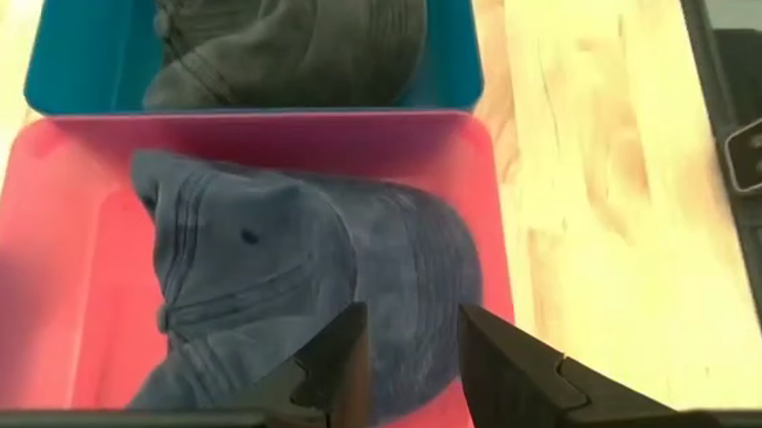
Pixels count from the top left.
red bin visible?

Yep

